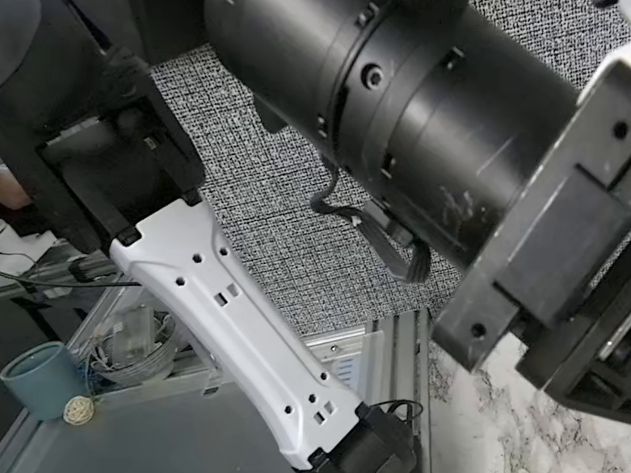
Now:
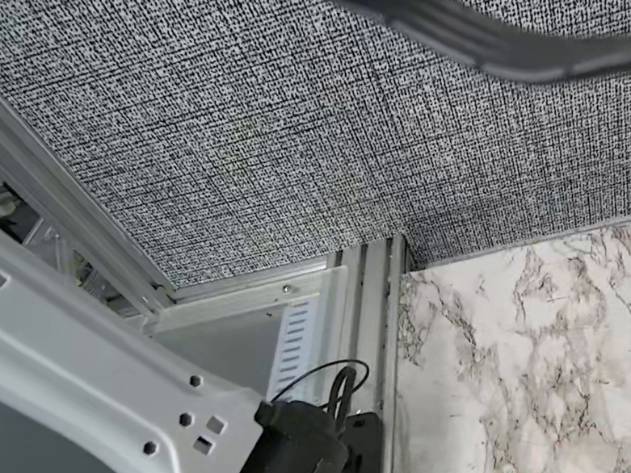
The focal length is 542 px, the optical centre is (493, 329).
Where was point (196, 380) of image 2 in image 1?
[324, 376]
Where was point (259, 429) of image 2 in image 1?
[356, 419]
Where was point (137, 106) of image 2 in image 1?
[241, 206]
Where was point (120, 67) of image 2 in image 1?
[235, 178]
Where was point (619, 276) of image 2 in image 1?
hidden
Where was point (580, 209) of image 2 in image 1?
hidden
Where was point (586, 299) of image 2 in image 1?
hidden
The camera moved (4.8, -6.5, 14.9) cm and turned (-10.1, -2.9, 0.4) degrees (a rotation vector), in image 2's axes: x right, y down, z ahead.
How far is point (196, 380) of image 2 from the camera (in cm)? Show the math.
Match in image 1: (324, 376)
Lens distortion: small
Corrected for the turn = (324, 376) rotated by (10.1, 2.9, -0.4) degrees = (354, 281)
Disparity in x = 354 - 196 = 158 px
Pixels from centre = 354 - 493 = -139 px
Depth = (focal length * move right - pixels from centre * move ahead) / disparity = (542 * 4.8 - (-139) * 14.9) / 158 = (2601.6 - (-2071.1)) / 158 = 4672.7 / 158 = 29.6 cm
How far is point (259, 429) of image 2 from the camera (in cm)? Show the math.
Match in image 1: (356, 419)
Lens distortion: small, but non-square pixels can throw off triangulation
Depth ≈ 30.5 cm
